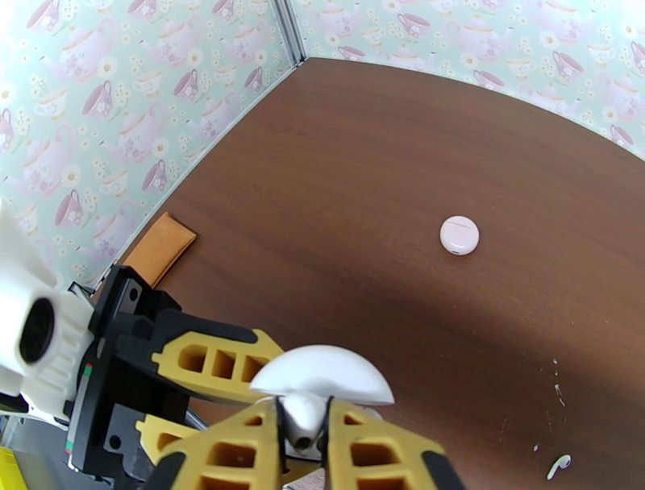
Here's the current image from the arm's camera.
Input: Need depth of the earbud located at [302, 408] from the camera. Report lengths in centimeters. Digits only.
Output: 8.1
Input: Need depth of the point at [397, 417] from the camera. Report lengths in centimeters. Digits only.
Output: 29.7
Input: Need depth of the point at [543, 409] from the camera. Report lengths in centimeters. Digits only.
Output: 25.3
Input: Need depth of the point at [243, 130] from the camera. Report lengths in centimeters. Digits only.
Output: 60.7
Input: Need depth of the point at [467, 138] from the camera. Report lengths in centimeters. Digits only.
Output: 47.5
